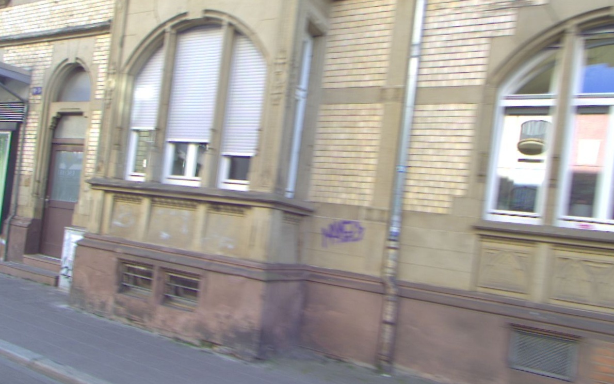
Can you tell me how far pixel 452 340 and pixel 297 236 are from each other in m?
2.26

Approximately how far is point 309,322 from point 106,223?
3.23 metres

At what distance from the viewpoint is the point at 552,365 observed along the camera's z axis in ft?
18.8

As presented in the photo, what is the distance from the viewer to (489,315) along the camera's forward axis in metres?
5.58

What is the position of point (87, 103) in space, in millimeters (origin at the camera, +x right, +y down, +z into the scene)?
(-4090, -1591, 9408)

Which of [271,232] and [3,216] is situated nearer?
[271,232]

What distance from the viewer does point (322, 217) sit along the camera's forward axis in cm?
665

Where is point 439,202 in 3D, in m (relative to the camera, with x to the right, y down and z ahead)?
(1.55, 0.13, 6.11)

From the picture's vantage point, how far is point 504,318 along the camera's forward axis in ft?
18.1

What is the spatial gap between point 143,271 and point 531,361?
191 inches

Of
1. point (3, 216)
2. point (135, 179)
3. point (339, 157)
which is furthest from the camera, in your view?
point (3, 216)

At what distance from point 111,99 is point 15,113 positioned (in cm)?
418

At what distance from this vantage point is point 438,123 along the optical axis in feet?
20.5

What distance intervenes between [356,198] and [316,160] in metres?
0.77

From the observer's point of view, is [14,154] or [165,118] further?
[14,154]

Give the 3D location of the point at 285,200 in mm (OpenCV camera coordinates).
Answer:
(-266, 95, 6058)

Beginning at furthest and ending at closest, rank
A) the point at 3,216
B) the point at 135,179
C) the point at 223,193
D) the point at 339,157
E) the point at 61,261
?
the point at 3,216 → the point at 61,261 → the point at 135,179 → the point at 339,157 → the point at 223,193

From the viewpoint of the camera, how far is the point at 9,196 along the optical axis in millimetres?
9937

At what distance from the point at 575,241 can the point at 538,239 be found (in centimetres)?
34

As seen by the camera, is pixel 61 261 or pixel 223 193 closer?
pixel 223 193

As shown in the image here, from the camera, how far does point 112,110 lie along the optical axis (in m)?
7.29

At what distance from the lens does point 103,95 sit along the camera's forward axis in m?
7.38

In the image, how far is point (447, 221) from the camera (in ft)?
19.8
